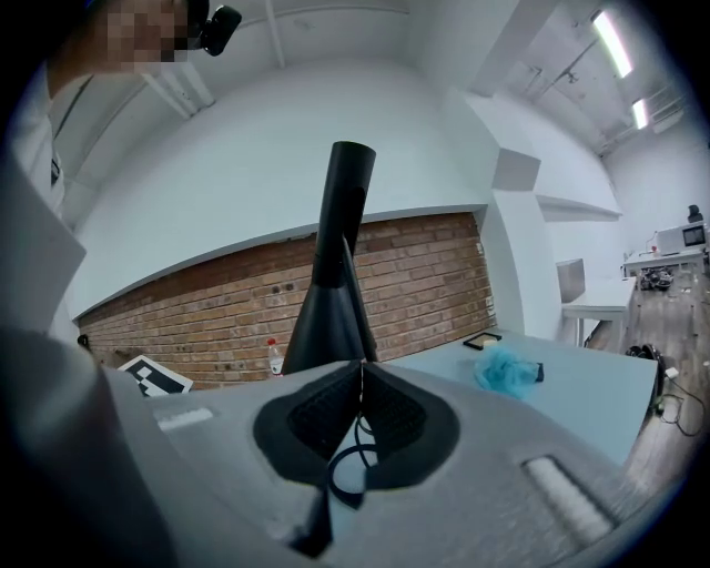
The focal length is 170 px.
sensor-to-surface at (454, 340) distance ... 78.2 centimeters.
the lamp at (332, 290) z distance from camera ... 18.8 centimeters.
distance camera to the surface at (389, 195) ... 67.9 centimeters.
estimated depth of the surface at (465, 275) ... 80.8 centimeters.
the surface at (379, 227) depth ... 79.8 centimeters.
